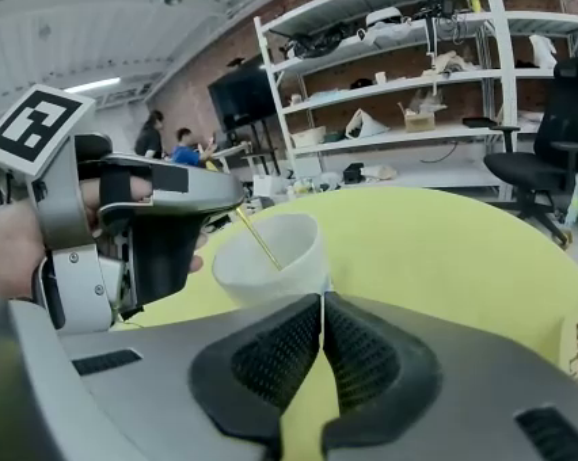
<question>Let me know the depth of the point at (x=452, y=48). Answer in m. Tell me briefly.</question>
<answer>The point at (x=452, y=48) lies at roughly 1.12 m from the camera.</answer>
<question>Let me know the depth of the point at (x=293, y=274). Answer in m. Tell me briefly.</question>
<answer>The point at (x=293, y=274) lies at roughly 0.16 m from the camera.</answer>
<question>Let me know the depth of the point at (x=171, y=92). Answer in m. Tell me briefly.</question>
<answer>The point at (x=171, y=92) lies at roughly 3.74 m from the camera.</answer>
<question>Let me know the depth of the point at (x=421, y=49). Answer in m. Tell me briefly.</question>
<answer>The point at (x=421, y=49) lies at roughly 1.30 m from the camera.</answer>
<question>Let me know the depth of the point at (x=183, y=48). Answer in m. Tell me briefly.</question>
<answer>The point at (x=183, y=48) lies at roughly 2.88 m from the camera.</answer>
